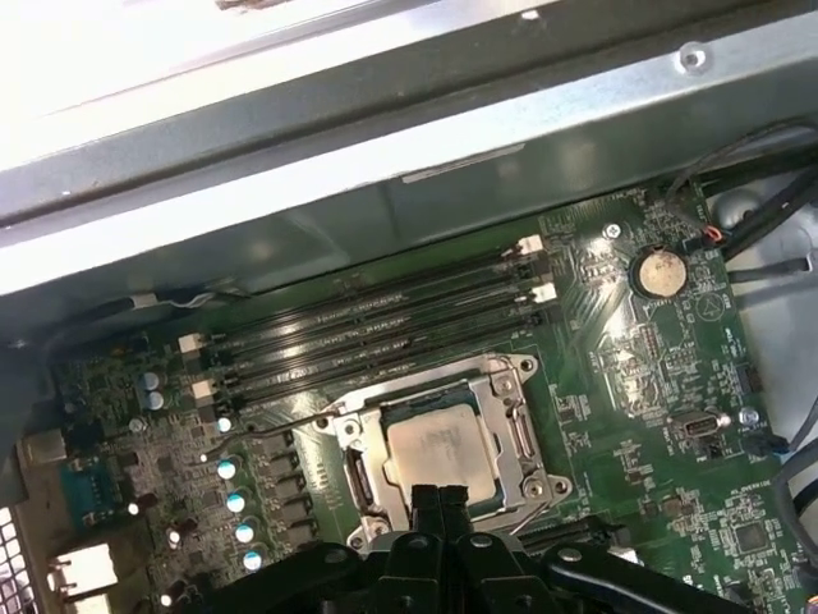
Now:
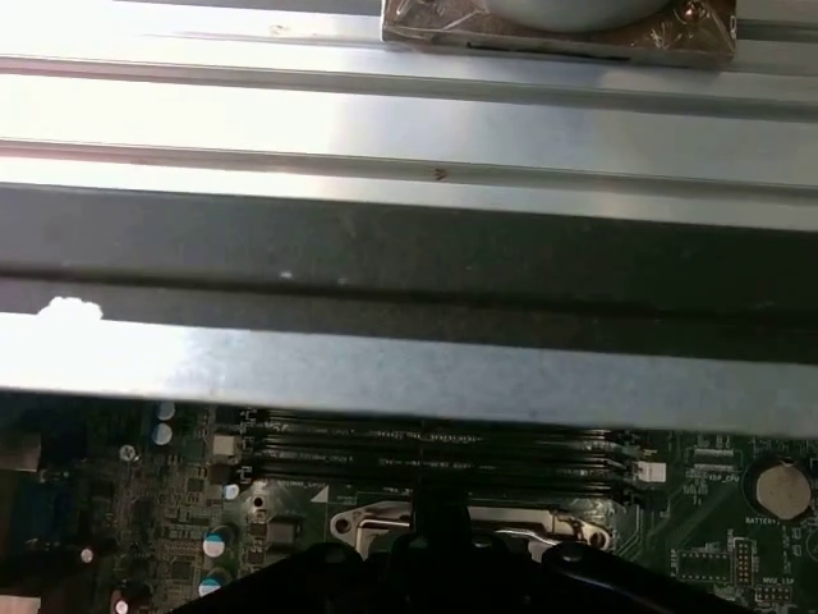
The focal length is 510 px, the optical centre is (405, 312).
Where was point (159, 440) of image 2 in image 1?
[154, 406]
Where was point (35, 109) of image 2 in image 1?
out of view
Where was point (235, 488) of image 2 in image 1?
[226, 420]
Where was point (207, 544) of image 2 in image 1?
[221, 469]
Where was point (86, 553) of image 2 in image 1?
[132, 507]
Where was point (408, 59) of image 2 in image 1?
[248, 21]
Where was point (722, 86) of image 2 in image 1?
out of view
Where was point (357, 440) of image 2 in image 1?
[309, 353]
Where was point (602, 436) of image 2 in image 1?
[504, 281]
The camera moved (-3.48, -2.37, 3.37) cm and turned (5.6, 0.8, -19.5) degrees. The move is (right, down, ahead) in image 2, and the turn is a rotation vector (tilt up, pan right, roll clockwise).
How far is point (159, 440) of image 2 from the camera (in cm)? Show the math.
Same point in image 1: (154, 406)
Lens distortion: small
Corrected for the turn = (154, 406) rotated by (-5.6, -0.8, 19.5) degrees = (116, 365)
Shift in y = 365 − 440 = -75 px
Pixels from centre = 365 − 312 = 53 px
Depth = (focal length × move down − pixels from centre × move ahead) ÷ shift = (510 × (-2.37) − 53 × 3.37) ÷ (-75) = (-1208.7 − 178.61) ÷ (-75) = -1387.31 ÷ (-75) = 18.5 cm
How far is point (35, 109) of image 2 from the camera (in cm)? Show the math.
Same point in image 1: out of view, so can't triangulate
Estimated depth ≈ 22.7 cm
